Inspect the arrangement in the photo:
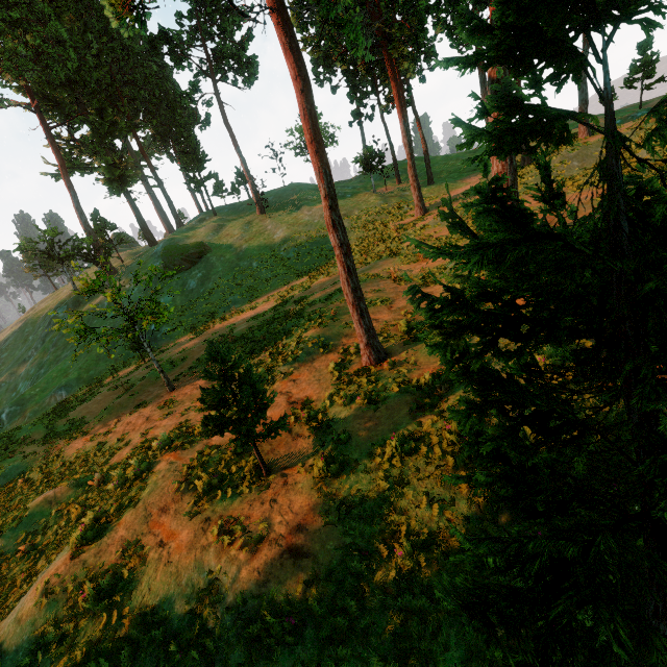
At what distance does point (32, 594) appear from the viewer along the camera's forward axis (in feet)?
24.7

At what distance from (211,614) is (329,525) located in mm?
2489

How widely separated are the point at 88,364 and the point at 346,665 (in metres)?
38.5

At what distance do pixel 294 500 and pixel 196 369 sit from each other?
51.3ft

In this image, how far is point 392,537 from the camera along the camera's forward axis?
5.80m

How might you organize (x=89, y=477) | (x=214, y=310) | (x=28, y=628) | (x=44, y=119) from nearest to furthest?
(x=28, y=628)
(x=89, y=477)
(x=214, y=310)
(x=44, y=119)

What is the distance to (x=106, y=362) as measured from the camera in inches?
1320

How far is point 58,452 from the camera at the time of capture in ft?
58.4

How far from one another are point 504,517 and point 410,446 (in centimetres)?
210

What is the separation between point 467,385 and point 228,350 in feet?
18.2

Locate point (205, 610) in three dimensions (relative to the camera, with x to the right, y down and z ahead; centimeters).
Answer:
(-231, 502, 605)

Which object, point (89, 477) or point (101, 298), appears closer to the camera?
point (89, 477)

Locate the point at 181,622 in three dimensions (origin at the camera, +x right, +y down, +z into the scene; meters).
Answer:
(-2.78, 5.30, 6.11)

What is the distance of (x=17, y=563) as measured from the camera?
401 inches

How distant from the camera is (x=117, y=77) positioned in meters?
49.6

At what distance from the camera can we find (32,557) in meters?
10.1

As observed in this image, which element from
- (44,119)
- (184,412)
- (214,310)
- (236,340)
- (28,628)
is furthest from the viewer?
(44,119)

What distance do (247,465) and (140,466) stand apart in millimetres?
4378

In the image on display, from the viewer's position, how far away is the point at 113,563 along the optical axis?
7.59m

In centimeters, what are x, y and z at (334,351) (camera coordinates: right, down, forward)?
(2, 74, 1353)

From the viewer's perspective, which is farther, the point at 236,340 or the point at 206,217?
the point at 206,217

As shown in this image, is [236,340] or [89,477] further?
[236,340]

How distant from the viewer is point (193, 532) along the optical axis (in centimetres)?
746
